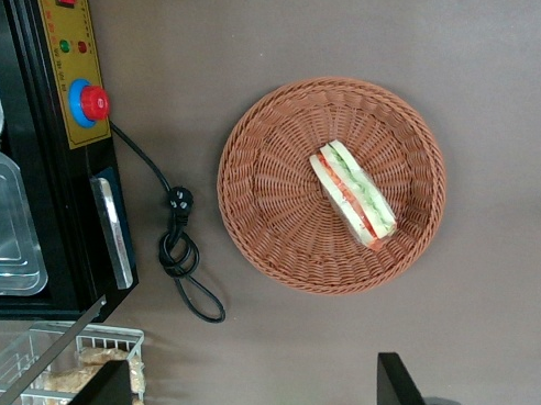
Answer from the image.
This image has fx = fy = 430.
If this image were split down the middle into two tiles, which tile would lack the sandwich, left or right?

left

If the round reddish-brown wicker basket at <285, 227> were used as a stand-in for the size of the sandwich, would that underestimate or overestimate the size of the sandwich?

overestimate

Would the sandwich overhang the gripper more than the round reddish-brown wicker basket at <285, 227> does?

no

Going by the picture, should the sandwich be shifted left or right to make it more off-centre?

right

